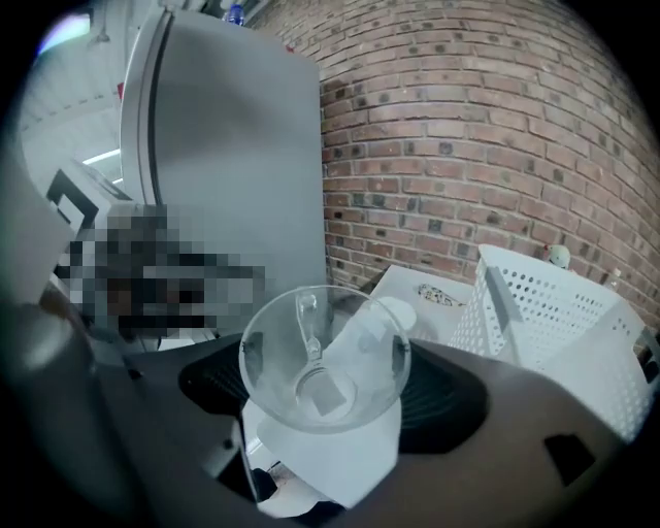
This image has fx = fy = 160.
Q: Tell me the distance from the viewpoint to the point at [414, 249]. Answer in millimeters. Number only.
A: 504
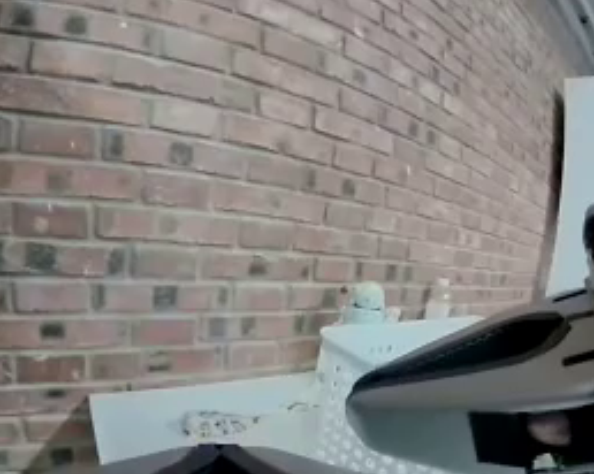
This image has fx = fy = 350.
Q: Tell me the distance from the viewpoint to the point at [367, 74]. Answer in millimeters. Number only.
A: 754
